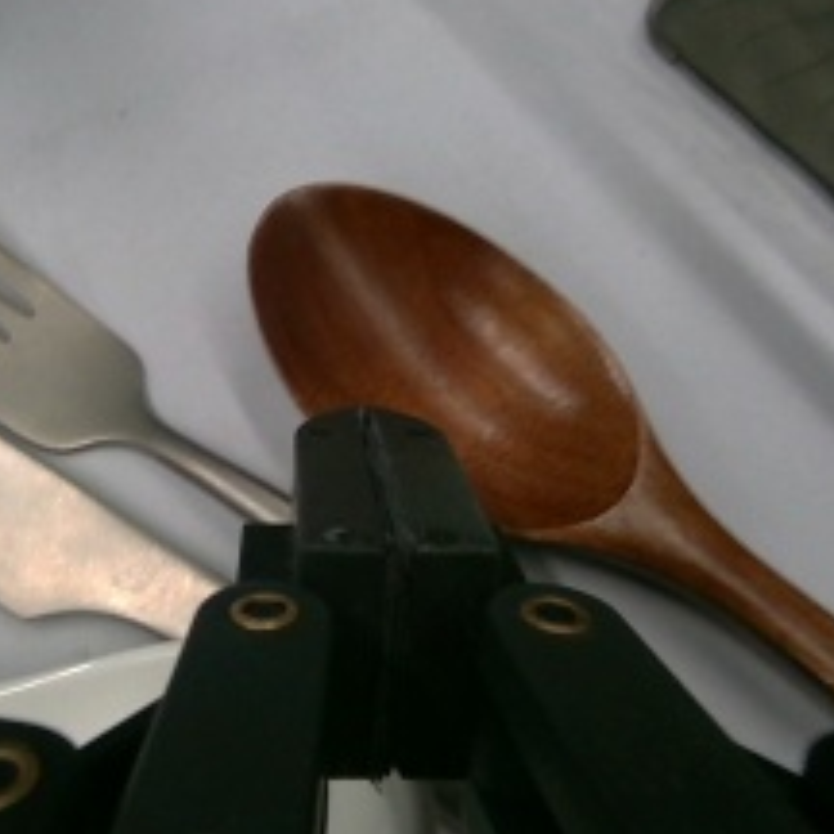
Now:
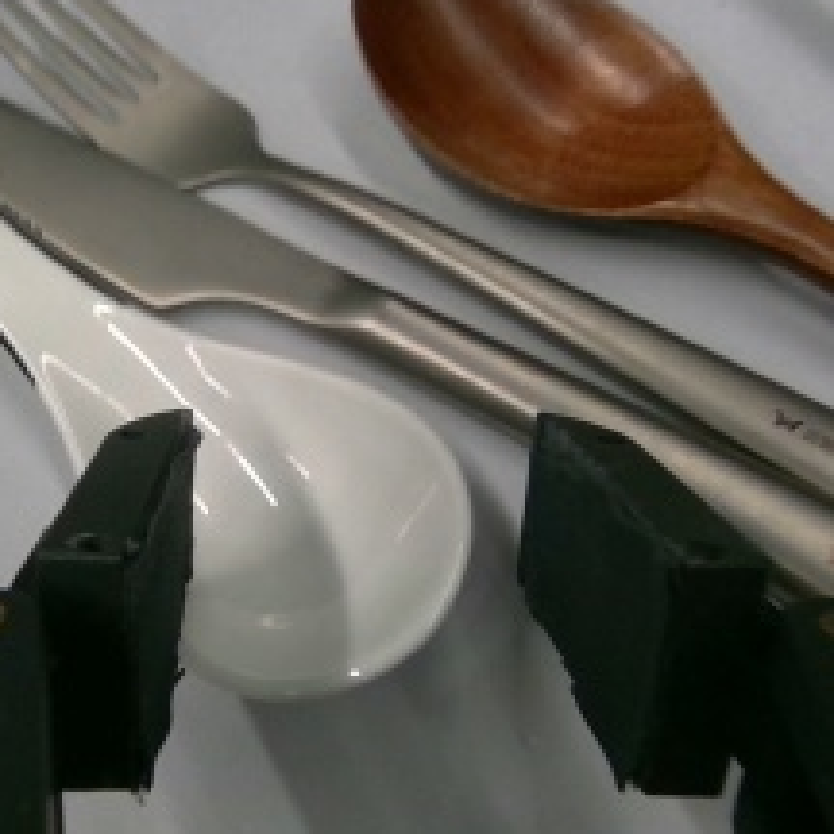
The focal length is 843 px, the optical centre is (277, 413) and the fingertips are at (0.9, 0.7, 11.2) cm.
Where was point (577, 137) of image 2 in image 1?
[492, 434]
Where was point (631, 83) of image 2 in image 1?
[550, 376]
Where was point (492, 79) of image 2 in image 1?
[400, 353]
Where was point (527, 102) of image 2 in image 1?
[437, 386]
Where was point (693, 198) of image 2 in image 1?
[613, 522]
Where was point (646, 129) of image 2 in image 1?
[566, 432]
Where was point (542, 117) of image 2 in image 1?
[453, 405]
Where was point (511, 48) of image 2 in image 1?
[424, 322]
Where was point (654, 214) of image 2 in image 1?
[572, 538]
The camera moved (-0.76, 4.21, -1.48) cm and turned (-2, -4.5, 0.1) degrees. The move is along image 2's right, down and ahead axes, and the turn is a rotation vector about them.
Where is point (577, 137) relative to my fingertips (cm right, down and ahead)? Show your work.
Same point in image 1: (492, 434)
Lens distortion: small
Corrected for the turn = (492, 434) rotated by (2, 4.5, -0.1) degrees = (564, 404)
Disparity in y = 404 − 137 = 267 px
Pixels from centre = 404 − 413 = -9 px
Depth = (focal length × move down − pixels from centre × move ahead) / disparity = (843 × 4.21 − (-9) × (-1.48)) / 267 = (3549.03 − 13.32) / 267 = 3535.71 / 267 = 13.2 cm
Right of the camera = (x − centre x) × depth / focal length = (577 − 277) × 13.2 / 843 = 4.7 cm
Down from the camera = (y − centre y) × depth / focal length = (137 − 413) × 13.2 / 843 = -4.3 cm
Offset = (right, down, depth) − fingertips = (4.7, -4.3, 13.2) − (0.9, 0.7, 11.2) = (3.8, -5.0, 2.0) cm
Is that point where the fingertips would close? no
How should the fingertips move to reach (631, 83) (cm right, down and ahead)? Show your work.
Same point in image 1: (550, 376)
Lens distortion: small
Corrected for the turn = (550, 376) rotated by (2, 4.5, -0.1) degrees = (626, 344)
Disparity in y = 344 − 83 = 261 px
Pixels from centre = 344 − 413 = -69 px
Depth = (focal length × move down − pixels from centre × move ahead) / disparity = (843 × 4.21 − (-69) × (-1.48)) / 261 = (3549.03 − 102.12) / 261 = 3446.91 / 261 = 13.2 cm
Right of the camera = (x − centre x) × depth / focal length = (631 − 277) × 13.2 / 843 = 5.5 cm
Down from the camera = (y − centre y) × depth / focal length = (83 − 413) × 13.2 / 843 = -5.2 cm
Offset = (right, down, depth) − fingertips = (5.5, -5.2, 13.2) − (0.9, 0.7, 11.2) = (4.6, -5.9, 2.0) cm
Is that point where the fingertips would close? no
